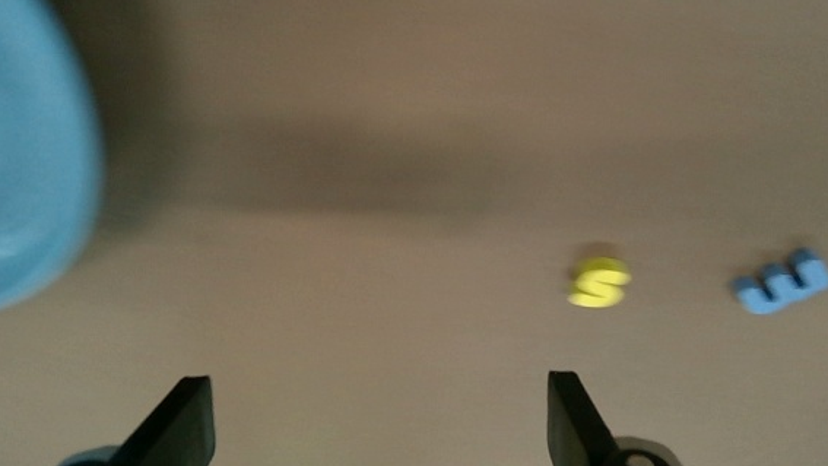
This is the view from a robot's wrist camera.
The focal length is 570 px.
The horizontal and vertical correction to target the blue plate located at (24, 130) is 12 cm left and 7 cm up.
Along the tool axis, the blue plate sits beyond the tool tip by 3 cm.
